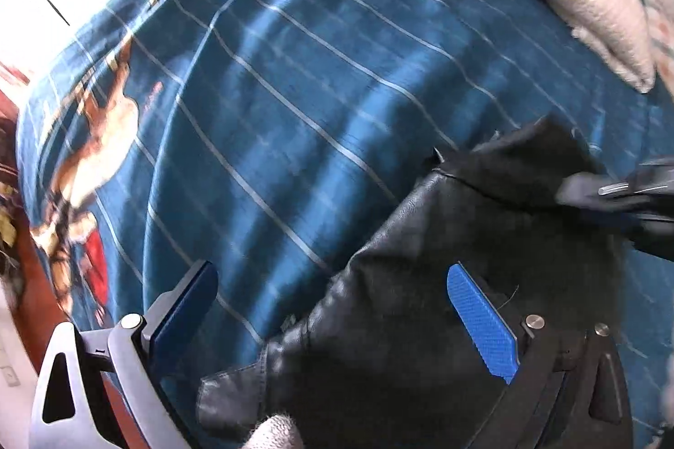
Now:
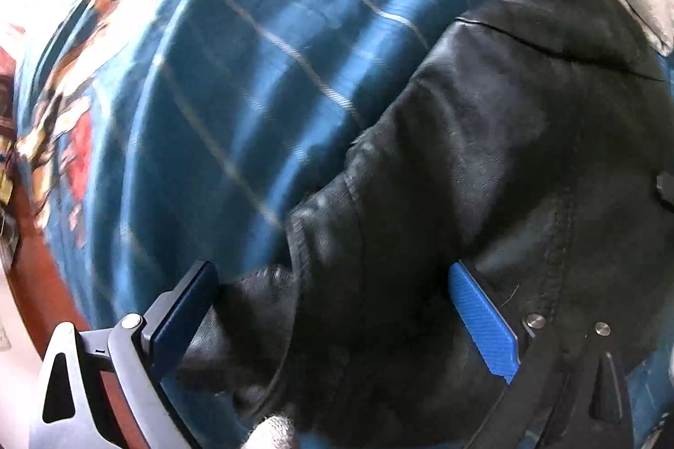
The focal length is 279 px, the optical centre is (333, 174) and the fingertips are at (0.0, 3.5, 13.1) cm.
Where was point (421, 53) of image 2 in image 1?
[377, 195]
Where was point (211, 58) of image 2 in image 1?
[194, 201]
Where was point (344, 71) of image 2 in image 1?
[306, 216]
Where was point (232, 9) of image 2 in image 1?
[205, 144]
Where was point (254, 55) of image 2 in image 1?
[228, 197]
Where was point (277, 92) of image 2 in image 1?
[251, 236]
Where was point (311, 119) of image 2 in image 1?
[281, 260]
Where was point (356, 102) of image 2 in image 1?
[315, 246]
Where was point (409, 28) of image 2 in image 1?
[362, 169]
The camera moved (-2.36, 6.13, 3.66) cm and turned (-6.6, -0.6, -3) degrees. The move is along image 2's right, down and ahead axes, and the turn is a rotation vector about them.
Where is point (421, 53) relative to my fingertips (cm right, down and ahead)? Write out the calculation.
Match in image 1: (377, 195)
Lens distortion: too large to triangulate
Estimated depth ≈ 14.8 cm
Right of the camera ≈ 5.2 cm
Down from the camera ≈ -7.1 cm
From the fingertips = (right, down, depth) − fingertips = (5.2, -7.1, 14.8) − (0.0, 3.5, 13.1) = (5.2, -10.6, 1.7) cm
Between the fingers? no
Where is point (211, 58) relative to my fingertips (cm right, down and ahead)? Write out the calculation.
Match in image 1: (194, 201)
Lens distortion: too large to triangulate
Estimated depth ≈ 13.8 cm
Right of the camera ≈ -6.9 cm
Down from the camera ≈ -6.7 cm
From the fingertips = (right, down, depth) − fingertips = (-6.9, -6.7, 13.8) − (0.0, 3.5, 13.1) = (-6.9, -10.2, 0.7) cm
Between the fingers? no
